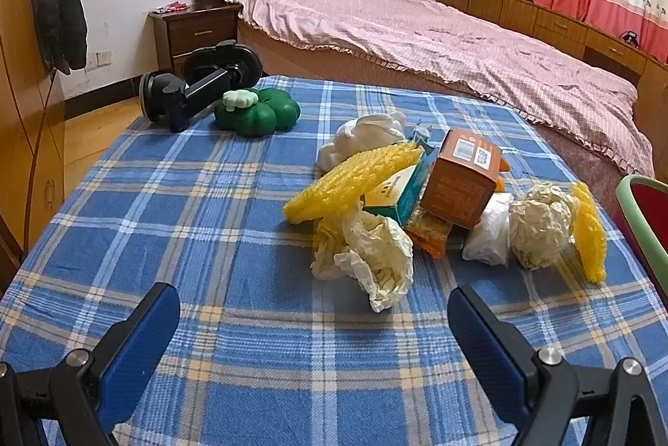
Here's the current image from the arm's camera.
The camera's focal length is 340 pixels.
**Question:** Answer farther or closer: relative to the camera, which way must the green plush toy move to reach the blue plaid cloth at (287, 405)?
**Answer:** closer

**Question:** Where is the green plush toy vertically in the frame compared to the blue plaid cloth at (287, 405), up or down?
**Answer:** up

